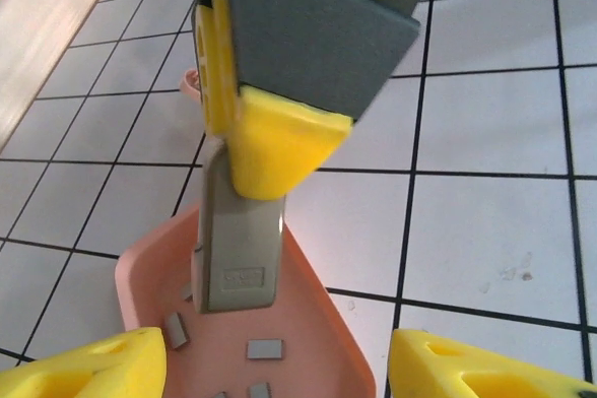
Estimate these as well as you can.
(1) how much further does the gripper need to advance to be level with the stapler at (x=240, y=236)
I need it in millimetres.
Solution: 46 millimetres
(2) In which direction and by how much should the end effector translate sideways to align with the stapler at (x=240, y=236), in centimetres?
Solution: 1.2 centimetres to the left
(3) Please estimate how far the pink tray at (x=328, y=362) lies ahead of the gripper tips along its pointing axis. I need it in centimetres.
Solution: 11.6 centimetres
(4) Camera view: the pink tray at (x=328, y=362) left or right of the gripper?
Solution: right
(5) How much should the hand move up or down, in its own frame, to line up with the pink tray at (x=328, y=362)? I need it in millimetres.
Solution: 134 millimetres down
